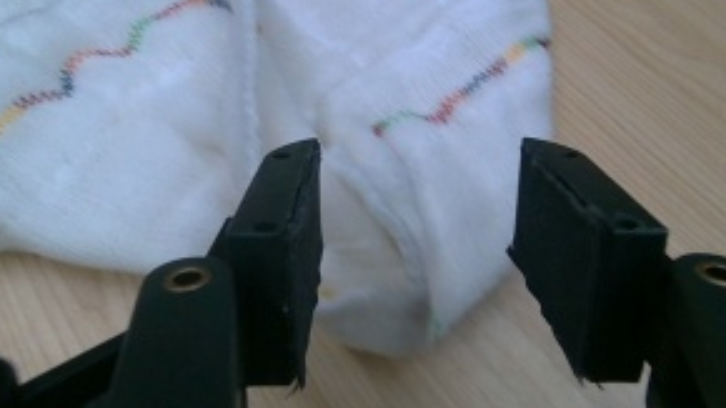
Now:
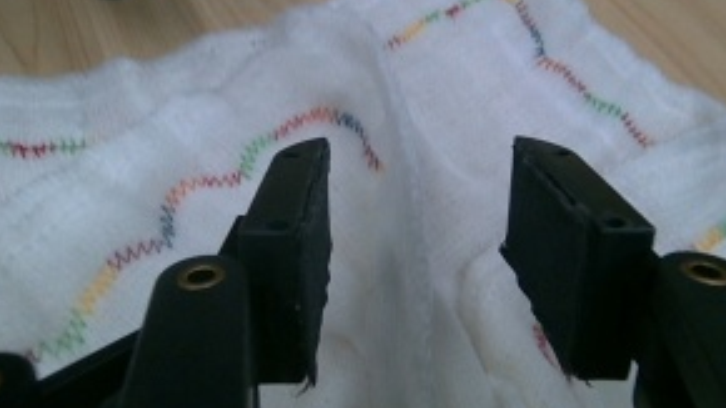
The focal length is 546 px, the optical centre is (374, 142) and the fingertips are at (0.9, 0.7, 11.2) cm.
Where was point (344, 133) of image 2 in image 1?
[217, 11]
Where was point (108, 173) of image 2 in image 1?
[11, 41]
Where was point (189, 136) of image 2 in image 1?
[82, 19]
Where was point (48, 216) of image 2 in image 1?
out of view
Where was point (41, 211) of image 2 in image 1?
out of view
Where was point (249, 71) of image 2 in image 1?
out of view
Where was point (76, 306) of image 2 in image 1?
out of view
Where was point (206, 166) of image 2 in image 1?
[98, 42]
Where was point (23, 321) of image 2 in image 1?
out of view
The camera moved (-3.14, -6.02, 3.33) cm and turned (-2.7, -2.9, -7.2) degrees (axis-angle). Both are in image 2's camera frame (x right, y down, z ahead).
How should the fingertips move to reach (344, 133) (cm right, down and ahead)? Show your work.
In image 1: (217, 11)
Lens distortion: small
With the camera's turn undone = (217, 11) rotated by (2.7, 2.9, 7.2) degrees = (264, -32)
Parallax in y = -32 - 133 = -165 px
Pixels from centre = -32 - 142 = -174 px
Depth = (focal length * move down - pixels from centre * move ahead) / parallax = (546 * (-6.02) - (-174) * 3.33) / (-165) = (-3286.92 - (-579.42)) / (-165) = -2707.5 / (-165) = 16.4 cm
Right of the camera = (x - centre x) * depth / focal length = (344 - 374) * 16.4 / 546 = -0.9 cm
Down from the camera = (y - centre y) * depth / focal length = (133 - 142) * 16.4 / 546 = -0.3 cm
From the fingertips = (right, down, depth) - fingertips = (-0.9, -0.3, 16.4) - (0.9, 0.7, 11.2) = (-1.8, -1.0, 5.2) cm
Would the fingertips close on that exact spot? no
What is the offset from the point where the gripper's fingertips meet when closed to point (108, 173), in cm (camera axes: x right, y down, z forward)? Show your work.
In image 1: (11, 41)
Lens distortion: small
With the camera's turn undone = (11, 41) rotated by (2.7, 2.9, 7.2) degrees = (62, -25)
Parallax in y = -25 - 173 = -198 px
Pixels from centre = -25 - 142 = -167 px
Depth = (focal length * move down - pixels from centre * move ahead) / parallax = (546 * (-6.02) - (-167) * 3.33) / (-198) = (-3286.92 - (-556.11)) / (-198) = -2730.81 / (-198) = 13.8 cm
Right of the camera = (x - centre x) * depth / focal length = (108 - 374) * 13.8 / 546 = -6.7 cm
Down from the camera = (y - centre y) * depth / focal length = (173 - 142) * 13.8 / 546 = 0.8 cm
From the fingertips = (right, down, depth) - fingertips = (-6.7, 0.8, 13.8) - (0.9, 0.7, 11.2) = (-7.6, 0.1, 2.6) cm
Would the fingertips close on that exact spot? no
